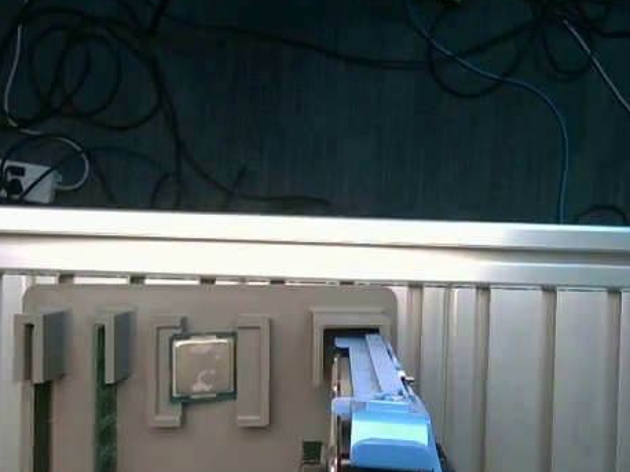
Question: Can I get the width of the processor chip at column 202, row 358?
Answer: It's about 3.4 centimeters across.

Question: What's the z-distance of the processor chip at column 202, row 358 from the camera?
Answer: 29.6 centimeters.

